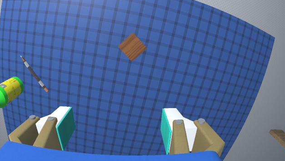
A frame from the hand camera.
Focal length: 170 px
What's the distance to the block at column 132, row 47 from the camera position (cm)?
=> 37.2
Pick the farther one: the spot at pixel column 262, row 89 or the bottle at column 4, row 93.
=> spot at pixel column 262, row 89
Relative to the camera, is the spot at pixel column 278, row 68 farther off than the pencil at column 35, row 75? Answer yes or no.
=> yes
Which is closer to where the photo was taken from, the spot at pixel column 17, row 14 or the spot at pixel column 80, row 139?
=> spot at pixel column 17, row 14
How far away does the spot at pixel column 75, row 104 sit from the point where this was shot (cm)?
=> 45.8
Quick one: depth of the spot at pixel column 57, row 92 (cm)?
=> 44.1
